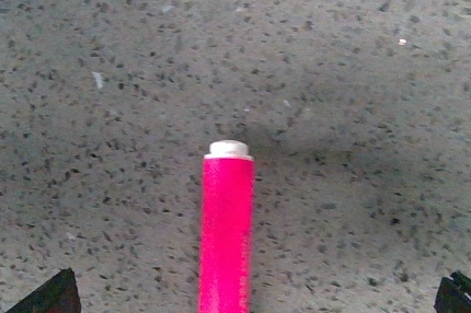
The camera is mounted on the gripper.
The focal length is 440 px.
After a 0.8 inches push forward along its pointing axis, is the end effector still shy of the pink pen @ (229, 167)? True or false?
true
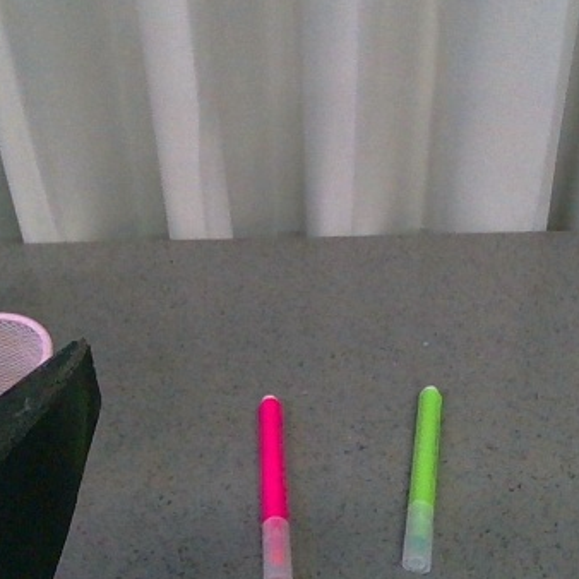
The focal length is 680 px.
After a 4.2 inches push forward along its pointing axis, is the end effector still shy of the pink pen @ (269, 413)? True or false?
true
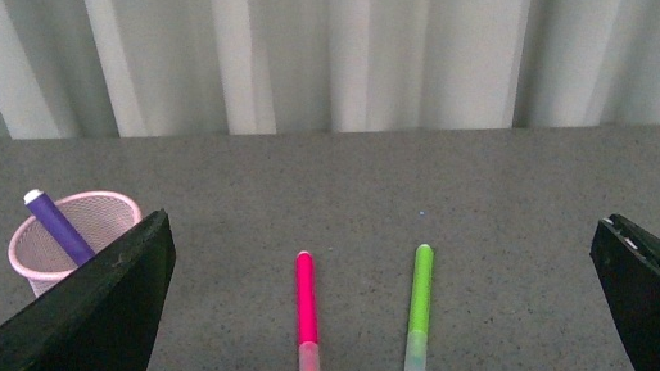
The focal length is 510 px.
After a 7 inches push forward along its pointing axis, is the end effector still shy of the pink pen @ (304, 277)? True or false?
true
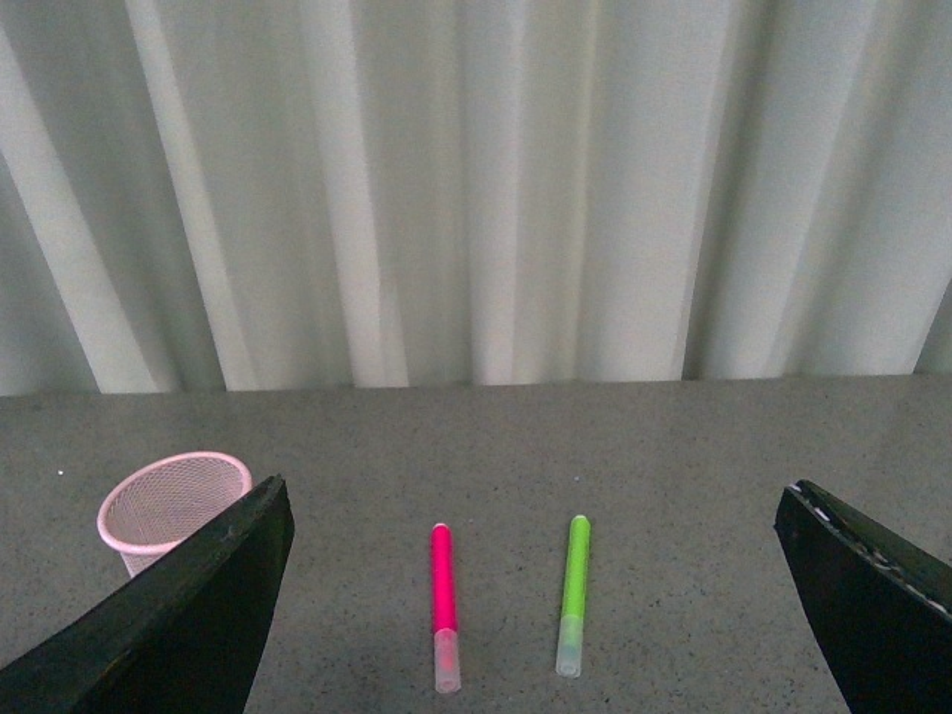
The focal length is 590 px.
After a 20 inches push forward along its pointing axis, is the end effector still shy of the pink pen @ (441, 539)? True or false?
false
